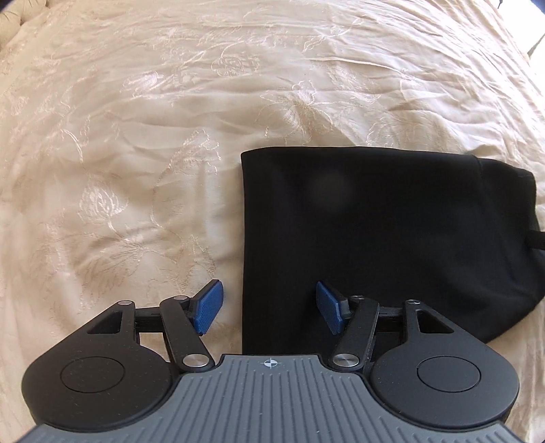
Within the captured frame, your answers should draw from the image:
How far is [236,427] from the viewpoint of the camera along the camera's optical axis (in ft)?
0.125

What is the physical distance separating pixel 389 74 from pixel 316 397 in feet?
1.034

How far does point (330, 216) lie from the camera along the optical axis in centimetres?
15.7

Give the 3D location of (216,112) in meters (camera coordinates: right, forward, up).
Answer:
(-0.058, 0.205, 0.098)

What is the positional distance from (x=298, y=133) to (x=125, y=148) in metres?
0.154

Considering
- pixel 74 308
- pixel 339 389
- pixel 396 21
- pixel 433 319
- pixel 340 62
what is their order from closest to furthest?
pixel 339 389 → pixel 433 319 → pixel 74 308 → pixel 340 62 → pixel 396 21

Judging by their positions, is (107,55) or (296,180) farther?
(107,55)

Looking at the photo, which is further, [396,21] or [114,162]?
[396,21]

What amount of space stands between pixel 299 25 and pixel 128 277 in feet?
1.217

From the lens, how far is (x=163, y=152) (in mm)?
186

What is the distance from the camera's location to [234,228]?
0.540 feet

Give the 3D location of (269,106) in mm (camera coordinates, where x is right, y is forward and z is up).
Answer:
(-11, 209, 103)

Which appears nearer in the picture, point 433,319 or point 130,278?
point 433,319

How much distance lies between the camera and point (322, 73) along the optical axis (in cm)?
23.2

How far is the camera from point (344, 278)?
147 mm

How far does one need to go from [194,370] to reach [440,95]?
35.1 cm

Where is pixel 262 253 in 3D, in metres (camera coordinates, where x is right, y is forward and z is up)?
(-0.011, 0.148, -0.018)

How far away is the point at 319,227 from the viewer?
6.10 inches

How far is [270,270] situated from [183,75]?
22.9 cm

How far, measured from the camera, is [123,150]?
18.5cm

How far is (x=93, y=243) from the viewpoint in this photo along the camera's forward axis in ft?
0.498

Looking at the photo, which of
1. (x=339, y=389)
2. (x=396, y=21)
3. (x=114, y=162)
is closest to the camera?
(x=339, y=389)

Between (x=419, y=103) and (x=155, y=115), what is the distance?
278mm
